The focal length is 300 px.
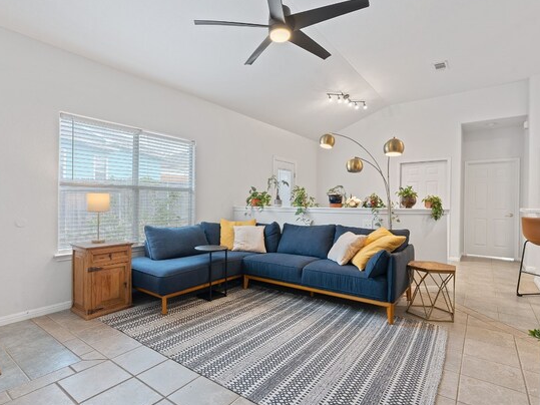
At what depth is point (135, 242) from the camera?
3.85 meters

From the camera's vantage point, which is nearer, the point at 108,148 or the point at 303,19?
the point at 303,19

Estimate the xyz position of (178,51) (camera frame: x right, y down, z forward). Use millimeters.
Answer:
(-1082, -1778, 3575)

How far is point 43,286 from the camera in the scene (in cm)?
304

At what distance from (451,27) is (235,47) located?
2.72 metres

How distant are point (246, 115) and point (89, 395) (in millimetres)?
4863

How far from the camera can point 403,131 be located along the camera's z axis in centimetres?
669

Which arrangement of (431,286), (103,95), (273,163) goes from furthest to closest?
(273,163) → (431,286) → (103,95)

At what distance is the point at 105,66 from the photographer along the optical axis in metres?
3.56

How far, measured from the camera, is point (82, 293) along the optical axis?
2.99m

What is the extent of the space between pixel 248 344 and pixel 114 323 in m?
1.36

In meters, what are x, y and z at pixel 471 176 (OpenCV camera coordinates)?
(4.34, -0.55, 6.70)

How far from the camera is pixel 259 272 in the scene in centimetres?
383

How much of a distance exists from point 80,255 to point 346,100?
17.2 feet

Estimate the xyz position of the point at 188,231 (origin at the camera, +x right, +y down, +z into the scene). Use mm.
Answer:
(-1098, 386, 4042)

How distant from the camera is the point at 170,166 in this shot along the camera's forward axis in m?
4.33

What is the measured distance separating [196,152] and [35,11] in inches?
95.6

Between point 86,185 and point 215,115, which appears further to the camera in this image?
point 215,115

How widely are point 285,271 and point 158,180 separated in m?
2.13

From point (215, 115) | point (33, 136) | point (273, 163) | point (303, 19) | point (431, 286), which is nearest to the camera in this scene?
point (303, 19)

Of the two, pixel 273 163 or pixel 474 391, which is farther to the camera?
pixel 273 163

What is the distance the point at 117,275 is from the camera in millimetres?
3174

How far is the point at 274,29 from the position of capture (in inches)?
91.8
